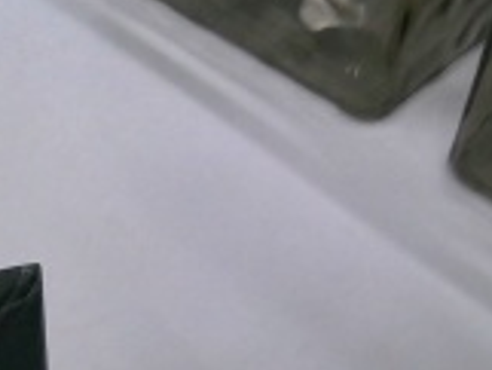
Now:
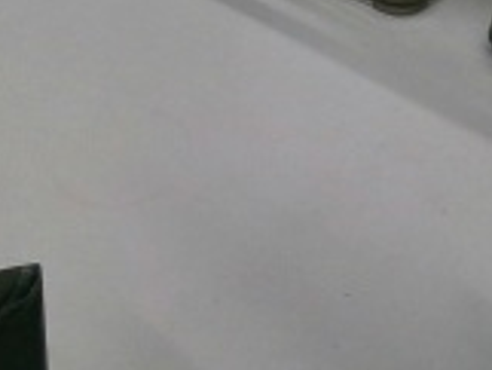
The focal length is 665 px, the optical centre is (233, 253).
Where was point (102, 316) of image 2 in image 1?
out of view
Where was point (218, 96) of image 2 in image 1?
[172, 202]
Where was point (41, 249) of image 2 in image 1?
out of view
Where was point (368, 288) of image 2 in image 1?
out of view
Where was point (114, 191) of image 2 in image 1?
[57, 308]
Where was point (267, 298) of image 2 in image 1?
out of view
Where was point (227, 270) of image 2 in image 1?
out of view
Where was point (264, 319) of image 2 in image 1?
out of view
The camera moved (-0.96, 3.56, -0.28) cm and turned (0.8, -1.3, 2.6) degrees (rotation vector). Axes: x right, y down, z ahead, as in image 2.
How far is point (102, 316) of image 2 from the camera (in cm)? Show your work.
Same point in image 1: out of view, so can't triangulate
Depth by eye ≈ 15.3 cm
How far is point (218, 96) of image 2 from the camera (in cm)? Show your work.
Same point in image 1: (172, 202)
Lens distortion: small
Without the rotation = (172, 202) rotated by (-0.8, 1.3, -2.6) degrees = (185, 214)
Shift in y = 214 - 96 = 118 px
Pixels from centre = 214 - 253 = -39 px
Depth = (focal length · move down - pixels from centre · move ahead) / shift = (665 · 3.56 - (-39) · (-0.28)) / 118 = (2367.4 - 10.92) / 118 = 2356.48 / 118 = 20.0 cm
